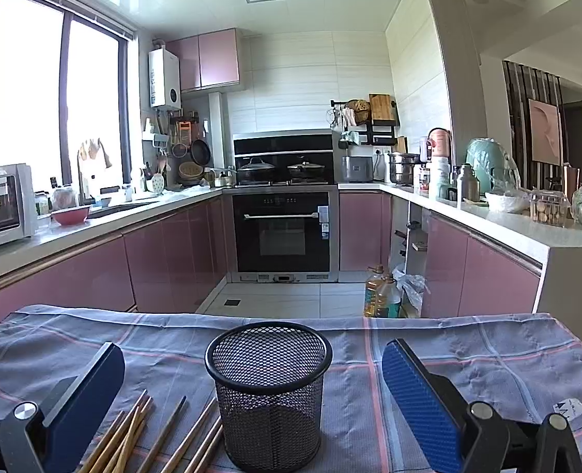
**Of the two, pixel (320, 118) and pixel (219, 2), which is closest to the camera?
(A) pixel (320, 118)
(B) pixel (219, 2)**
(B)

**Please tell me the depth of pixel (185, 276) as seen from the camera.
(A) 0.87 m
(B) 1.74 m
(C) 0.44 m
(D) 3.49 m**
(B)

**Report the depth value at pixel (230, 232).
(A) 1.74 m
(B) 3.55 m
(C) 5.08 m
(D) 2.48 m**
(D)

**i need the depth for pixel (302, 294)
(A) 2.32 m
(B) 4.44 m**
(A)

